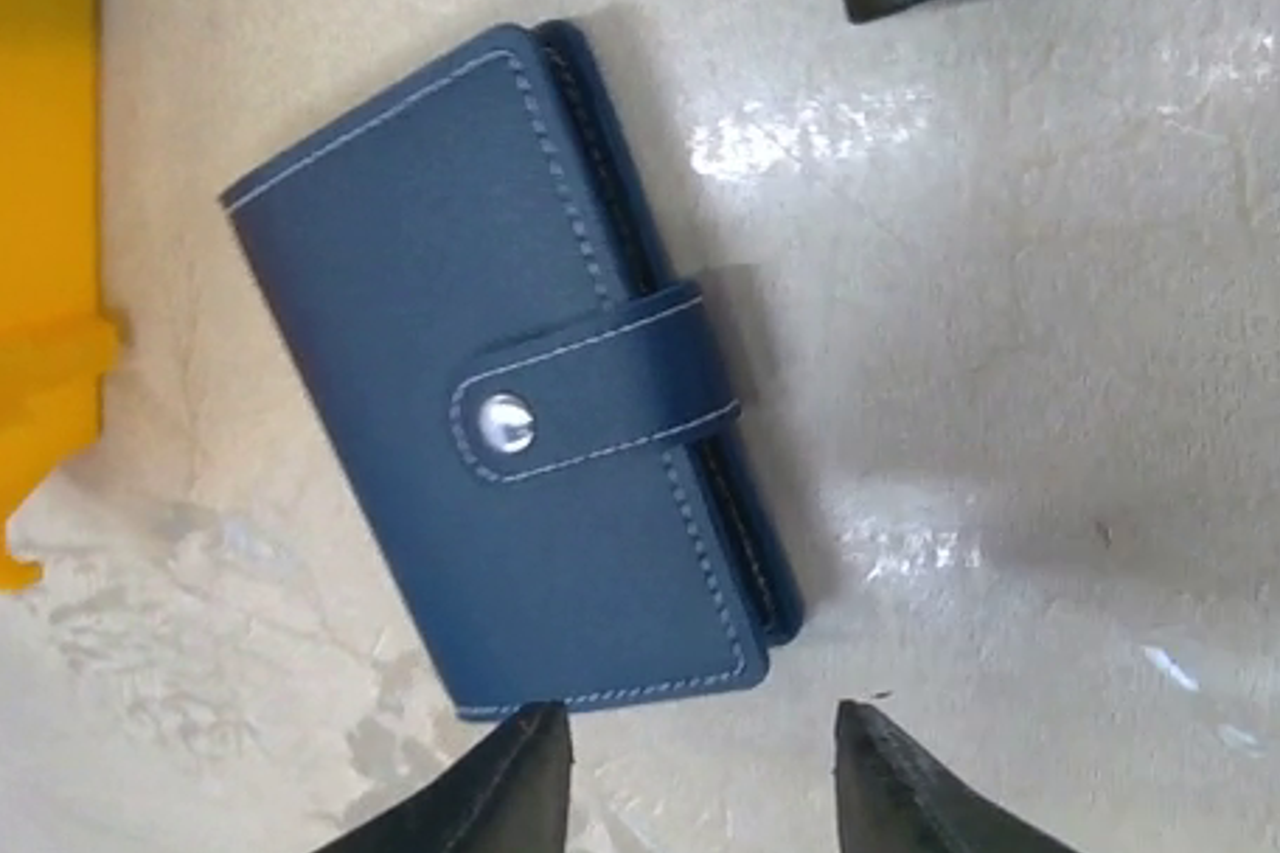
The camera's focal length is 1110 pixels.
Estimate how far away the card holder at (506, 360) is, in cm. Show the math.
Actual size: about 10.2 cm
Edges: (387, 90), (667, 696)
Apparent size = sqrt((667 - 387)^2 + (696 - 90)^2) = 668 px
Distance = focal length * actual size / apparent size = 1110 * 10.2 / 668 = 16.9 cm
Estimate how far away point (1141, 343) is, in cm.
14.5
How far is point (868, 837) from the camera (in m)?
0.127
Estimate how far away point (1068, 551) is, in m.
0.162
